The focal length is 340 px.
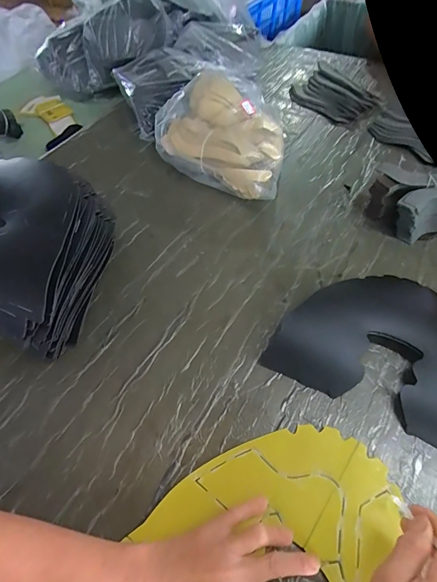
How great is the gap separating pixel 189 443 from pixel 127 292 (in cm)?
23.1

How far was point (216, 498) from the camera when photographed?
34.2cm

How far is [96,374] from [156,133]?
447 millimetres

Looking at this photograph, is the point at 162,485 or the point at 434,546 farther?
the point at 162,485

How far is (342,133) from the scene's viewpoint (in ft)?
2.280

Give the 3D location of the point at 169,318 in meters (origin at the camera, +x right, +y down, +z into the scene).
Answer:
(-0.068, 0.038, 0.471)

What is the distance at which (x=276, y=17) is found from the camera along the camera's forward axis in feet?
3.826

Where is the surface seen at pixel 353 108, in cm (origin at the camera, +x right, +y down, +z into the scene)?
(28.2, -38.2, 71.4)

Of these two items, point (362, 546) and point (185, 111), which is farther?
point (185, 111)

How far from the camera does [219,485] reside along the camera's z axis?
0.349 meters

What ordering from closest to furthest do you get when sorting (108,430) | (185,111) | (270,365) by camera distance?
(108,430)
(270,365)
(185,111)

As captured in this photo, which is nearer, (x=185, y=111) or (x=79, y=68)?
(x=185, y=111)

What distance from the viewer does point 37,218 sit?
15.50 inches

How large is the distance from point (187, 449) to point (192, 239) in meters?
0.319

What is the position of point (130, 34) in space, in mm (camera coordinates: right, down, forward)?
(-196, -570, 766)

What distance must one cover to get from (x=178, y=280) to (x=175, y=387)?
6.44 inches

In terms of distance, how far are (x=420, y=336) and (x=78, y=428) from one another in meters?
0.427

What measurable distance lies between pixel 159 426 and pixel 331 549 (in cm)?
20.9

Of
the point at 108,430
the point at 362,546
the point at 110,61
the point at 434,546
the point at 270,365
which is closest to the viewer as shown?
the point at 434,546

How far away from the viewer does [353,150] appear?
66.4 centimetres

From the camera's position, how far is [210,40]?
0.768m

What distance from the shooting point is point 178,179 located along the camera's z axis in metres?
0.658

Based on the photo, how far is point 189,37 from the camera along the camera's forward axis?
762 mm
